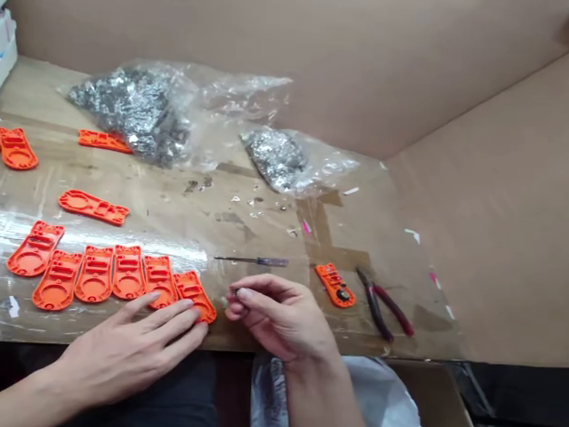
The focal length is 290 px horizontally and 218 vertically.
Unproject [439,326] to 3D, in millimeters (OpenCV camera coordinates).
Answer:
(257, 266, 604)

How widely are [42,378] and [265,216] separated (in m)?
0.429

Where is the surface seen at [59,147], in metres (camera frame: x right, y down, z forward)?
(-0.307, -0.134, 0.366)

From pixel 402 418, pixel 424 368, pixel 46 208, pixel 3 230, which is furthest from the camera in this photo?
pixel 424 368

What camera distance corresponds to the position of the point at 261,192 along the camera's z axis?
56.0 cm

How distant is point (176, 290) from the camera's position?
0.330 meters

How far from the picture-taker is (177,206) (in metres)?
0.429

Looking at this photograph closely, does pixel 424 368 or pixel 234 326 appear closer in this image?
pixel 234 326

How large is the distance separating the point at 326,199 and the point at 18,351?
2.501 feet

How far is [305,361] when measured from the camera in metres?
0.308

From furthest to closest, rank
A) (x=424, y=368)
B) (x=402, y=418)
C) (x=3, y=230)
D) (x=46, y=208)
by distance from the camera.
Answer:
(x=424, y=368)
(x=402, y=418)
(x=46, y=208)
(x=3, y=230)

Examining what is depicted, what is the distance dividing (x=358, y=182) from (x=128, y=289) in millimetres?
607

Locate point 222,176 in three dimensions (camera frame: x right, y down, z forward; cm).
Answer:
(-10.5, -8.7, 53.2)

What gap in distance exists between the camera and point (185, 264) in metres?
0.370

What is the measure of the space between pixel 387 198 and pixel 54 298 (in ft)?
2.369

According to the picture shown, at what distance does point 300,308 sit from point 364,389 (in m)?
0.617

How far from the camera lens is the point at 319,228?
588mm

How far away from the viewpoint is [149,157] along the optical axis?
0.442 metres

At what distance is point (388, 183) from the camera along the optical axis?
837 mm

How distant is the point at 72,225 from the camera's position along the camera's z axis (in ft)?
1.014

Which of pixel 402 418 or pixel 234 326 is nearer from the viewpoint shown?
pixel 234 326

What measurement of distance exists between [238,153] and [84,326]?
47.6cm
